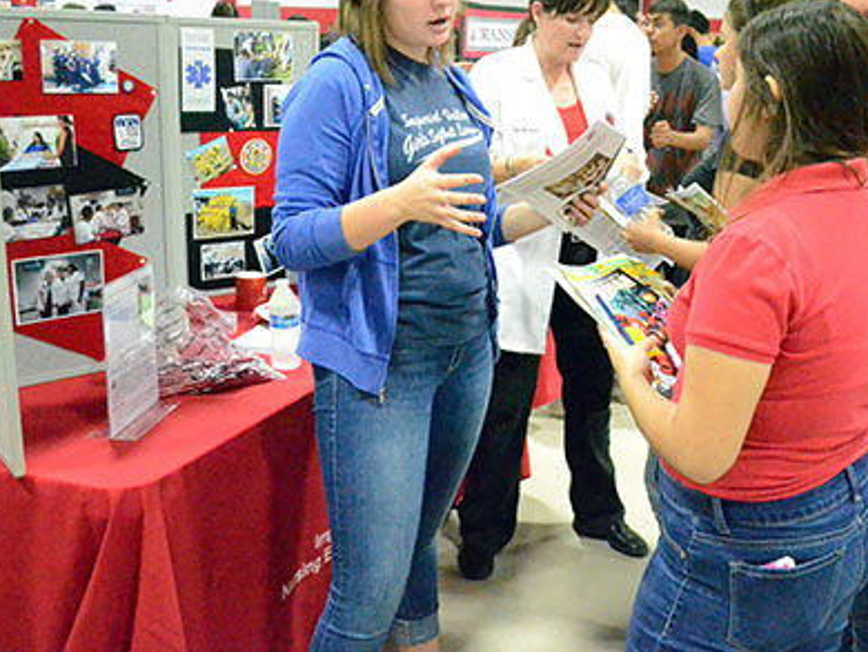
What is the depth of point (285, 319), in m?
2.10
